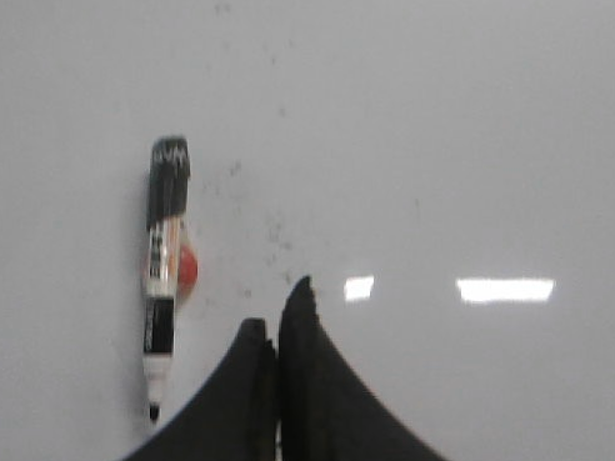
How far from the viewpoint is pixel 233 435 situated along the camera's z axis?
0.255 feet

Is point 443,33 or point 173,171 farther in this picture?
point 443,33

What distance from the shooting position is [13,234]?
338 mm

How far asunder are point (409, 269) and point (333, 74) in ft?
0.392

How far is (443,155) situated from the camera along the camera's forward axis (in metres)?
0.346

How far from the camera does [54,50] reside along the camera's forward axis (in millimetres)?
353

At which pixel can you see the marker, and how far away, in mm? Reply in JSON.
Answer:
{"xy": [164, 276], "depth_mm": 311}

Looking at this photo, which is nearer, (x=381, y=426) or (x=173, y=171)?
(x=381, y=426)

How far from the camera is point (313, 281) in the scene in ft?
1.103

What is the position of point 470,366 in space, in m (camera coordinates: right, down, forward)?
(0.086, 0.072, 0.329)

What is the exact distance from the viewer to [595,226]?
340 millimetres

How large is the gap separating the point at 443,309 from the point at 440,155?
0.085m

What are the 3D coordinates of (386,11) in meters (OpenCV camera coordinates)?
(0.046, -0.127, 0.358)

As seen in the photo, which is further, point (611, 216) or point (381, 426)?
point (611, 216)

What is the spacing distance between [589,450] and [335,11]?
0.897ft

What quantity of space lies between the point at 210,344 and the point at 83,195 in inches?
4.35

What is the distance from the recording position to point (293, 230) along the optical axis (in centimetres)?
34.0

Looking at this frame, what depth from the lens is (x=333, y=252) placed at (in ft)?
1.109
